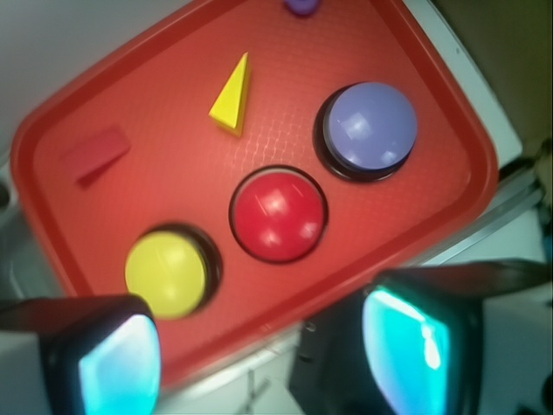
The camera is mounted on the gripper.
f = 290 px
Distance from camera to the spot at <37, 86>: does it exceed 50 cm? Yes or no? no
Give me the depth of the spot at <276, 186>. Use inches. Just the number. 9.0
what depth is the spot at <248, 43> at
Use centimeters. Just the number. 26.3
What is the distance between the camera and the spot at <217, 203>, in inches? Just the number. 10.5
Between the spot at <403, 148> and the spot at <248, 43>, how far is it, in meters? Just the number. 0.171
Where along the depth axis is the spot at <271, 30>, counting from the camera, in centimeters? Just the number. 26.2
